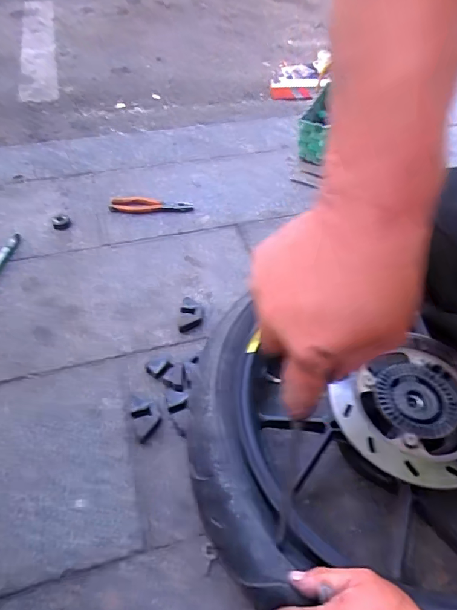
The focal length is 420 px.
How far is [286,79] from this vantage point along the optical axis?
1838mm

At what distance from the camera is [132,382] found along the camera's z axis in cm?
69.2

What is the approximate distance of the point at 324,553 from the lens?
0.428m

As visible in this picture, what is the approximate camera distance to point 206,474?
47.6 centimetres

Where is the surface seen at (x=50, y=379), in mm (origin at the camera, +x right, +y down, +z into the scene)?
(-296, 124, 701)

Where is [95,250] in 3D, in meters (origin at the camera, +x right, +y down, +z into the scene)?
(-0.292, -0.120, 0.924)

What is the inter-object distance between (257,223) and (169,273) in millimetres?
268

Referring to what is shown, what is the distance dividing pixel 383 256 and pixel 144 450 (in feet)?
1.644

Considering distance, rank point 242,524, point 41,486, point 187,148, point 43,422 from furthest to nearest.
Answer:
point 187,148 → point 43,422 → point 41,486 → point 242,524

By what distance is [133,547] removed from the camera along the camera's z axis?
534mm

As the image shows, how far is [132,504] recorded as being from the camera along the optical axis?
1.870 feet

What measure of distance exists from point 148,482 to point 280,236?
456 millimetres

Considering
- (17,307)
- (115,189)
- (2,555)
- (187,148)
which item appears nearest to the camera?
(2,555)

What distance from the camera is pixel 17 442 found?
0.626 meters

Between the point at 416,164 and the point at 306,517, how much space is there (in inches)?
19.25

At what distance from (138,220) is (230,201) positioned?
232 millimetres

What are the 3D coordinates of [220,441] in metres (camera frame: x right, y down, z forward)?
(-0.010, 0.159, 0.492)

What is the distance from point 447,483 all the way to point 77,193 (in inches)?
39.28

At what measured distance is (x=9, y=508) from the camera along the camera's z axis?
56.5 centimetres

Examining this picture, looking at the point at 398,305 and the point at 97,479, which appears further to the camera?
the point at 97,479

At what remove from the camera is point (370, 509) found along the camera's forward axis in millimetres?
565

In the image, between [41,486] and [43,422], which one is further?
[43,422]

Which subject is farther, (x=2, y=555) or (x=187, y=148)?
(x=187, y=148)
